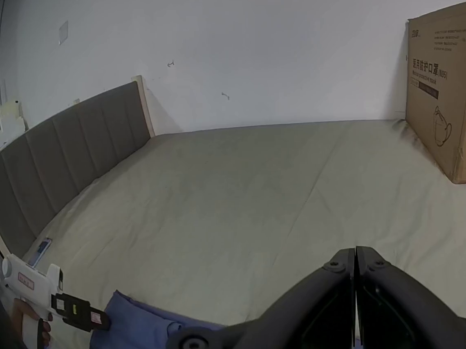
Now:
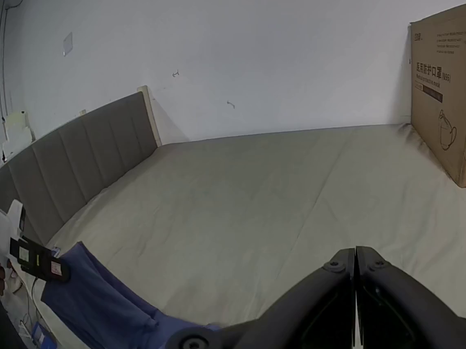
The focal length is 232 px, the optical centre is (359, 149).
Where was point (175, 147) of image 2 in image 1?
[168, 137]
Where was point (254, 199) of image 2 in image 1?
[247, 190]
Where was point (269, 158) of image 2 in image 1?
[263, 150]
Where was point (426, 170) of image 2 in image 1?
[420, 165]
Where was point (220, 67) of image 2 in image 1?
[215, 58]
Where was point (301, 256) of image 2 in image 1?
[295, 248]
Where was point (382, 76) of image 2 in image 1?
[378, 71]
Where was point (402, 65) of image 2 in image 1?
[399, 61]
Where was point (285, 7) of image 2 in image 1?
[284, 0]
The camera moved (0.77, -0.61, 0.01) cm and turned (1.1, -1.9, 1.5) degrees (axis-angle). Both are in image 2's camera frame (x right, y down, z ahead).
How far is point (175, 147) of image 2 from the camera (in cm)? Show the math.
Same point in image 1: (168, 137)
Lens distortion: too large to triangulate
Depth ≈ 103.5 cm
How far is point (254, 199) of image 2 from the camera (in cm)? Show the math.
Same point in image 1: (247, 190)
Lens distortion: too large to triangulate
Depth ≈ 60.0 cm
